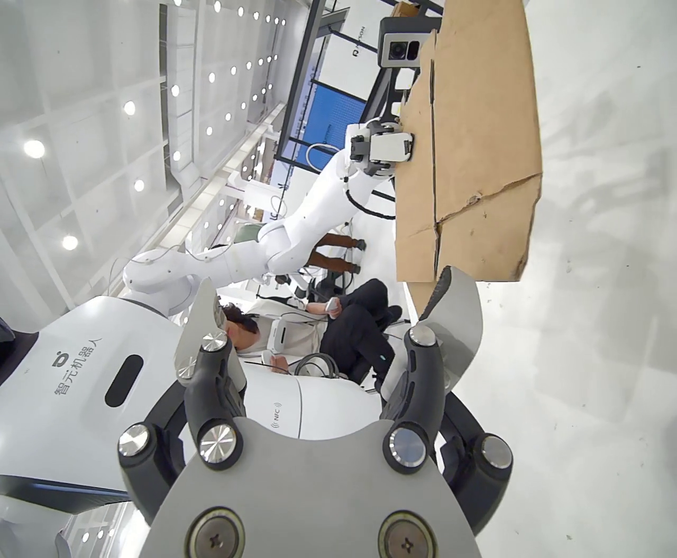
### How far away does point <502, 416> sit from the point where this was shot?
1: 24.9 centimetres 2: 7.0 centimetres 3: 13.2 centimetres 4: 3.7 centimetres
1

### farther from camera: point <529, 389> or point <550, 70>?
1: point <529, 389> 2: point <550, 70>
2

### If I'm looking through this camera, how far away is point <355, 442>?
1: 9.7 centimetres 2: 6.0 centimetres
2

